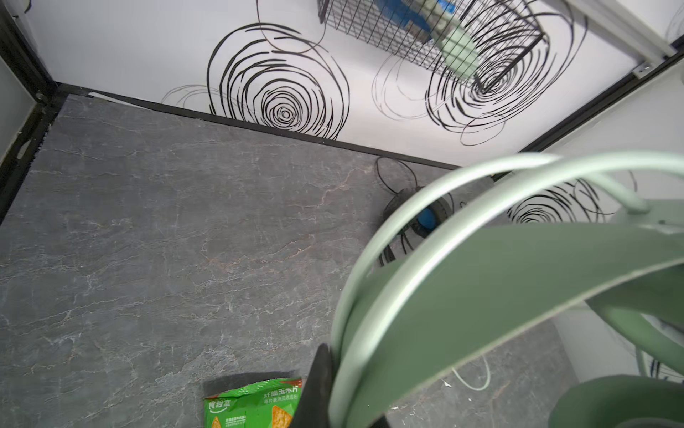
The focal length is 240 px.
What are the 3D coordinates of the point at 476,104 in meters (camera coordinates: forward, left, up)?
(0.613, -0.352, 0.272)

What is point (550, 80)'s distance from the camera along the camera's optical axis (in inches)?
22.47

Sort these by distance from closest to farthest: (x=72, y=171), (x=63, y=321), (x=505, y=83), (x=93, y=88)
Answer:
(x=63, y=321)
(x=72, y=171)
(x=93, y=88)
(x=505, y=83)

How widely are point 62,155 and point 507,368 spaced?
92.6 cm

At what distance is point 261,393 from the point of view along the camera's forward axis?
332 millimetres

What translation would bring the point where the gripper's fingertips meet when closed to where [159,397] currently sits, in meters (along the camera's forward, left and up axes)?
(0.216, 0.234, -0.168)

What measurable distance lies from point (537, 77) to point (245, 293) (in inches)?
30.37

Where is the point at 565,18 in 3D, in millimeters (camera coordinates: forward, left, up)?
(456, -432, 356)

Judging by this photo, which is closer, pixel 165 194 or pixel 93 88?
pixel 165 194

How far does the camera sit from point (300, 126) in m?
0.612

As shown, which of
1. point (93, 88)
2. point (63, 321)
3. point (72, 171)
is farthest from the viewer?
point (93, 88)

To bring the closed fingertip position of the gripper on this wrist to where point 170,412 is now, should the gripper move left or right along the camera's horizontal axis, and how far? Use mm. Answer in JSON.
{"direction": "left", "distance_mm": 218}

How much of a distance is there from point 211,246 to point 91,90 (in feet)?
1.276

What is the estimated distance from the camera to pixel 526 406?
1.654ft

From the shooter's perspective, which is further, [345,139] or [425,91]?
[345,139]

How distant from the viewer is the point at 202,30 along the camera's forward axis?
16.51 inches

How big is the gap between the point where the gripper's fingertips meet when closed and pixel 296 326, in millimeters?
342

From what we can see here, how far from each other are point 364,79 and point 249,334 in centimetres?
52.4

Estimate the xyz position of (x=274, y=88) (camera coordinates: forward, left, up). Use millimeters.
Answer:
(524, 142, 264)

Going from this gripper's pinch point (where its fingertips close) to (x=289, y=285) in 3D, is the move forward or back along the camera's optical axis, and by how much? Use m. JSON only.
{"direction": "forward", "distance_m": 0.335}

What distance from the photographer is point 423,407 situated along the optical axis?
1.399 ft

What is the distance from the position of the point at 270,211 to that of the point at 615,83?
0.881m

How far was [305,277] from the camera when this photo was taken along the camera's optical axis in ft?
1.462

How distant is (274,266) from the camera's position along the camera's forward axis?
1.422 ft

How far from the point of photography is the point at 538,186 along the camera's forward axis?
0.067 meters

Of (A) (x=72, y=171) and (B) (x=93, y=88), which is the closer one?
(A) (x=72, y=171)

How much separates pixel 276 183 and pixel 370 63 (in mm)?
308
